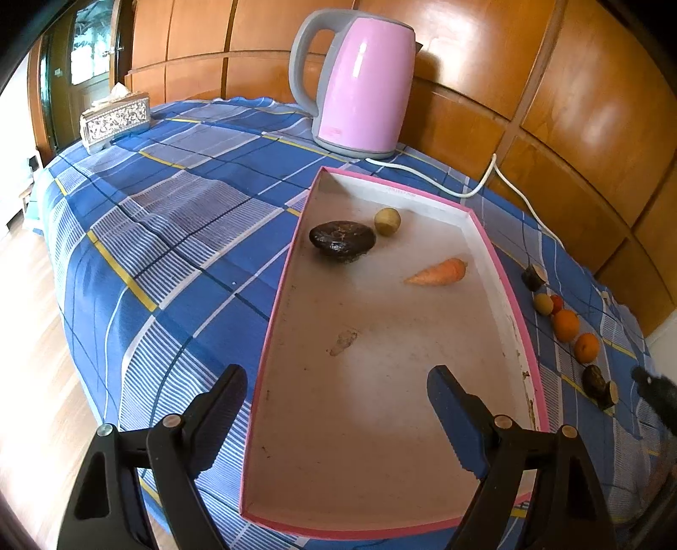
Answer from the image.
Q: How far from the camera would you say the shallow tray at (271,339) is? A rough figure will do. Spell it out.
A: thirteen centimetres
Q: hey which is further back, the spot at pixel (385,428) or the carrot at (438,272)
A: the carrot at (438,272)
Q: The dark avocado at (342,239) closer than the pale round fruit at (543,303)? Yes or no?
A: yes
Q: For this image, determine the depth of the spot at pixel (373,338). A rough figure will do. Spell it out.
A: seventeen centimetres
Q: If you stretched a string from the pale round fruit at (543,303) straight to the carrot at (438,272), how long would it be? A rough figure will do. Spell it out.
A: seventeen centimetres
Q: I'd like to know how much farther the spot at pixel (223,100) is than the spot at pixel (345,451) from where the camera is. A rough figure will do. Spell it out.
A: forty-three centimetres
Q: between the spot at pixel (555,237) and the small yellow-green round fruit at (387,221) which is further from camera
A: the spot at pixel (555,237)
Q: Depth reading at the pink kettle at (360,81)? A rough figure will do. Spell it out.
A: twenty-seven centimetres
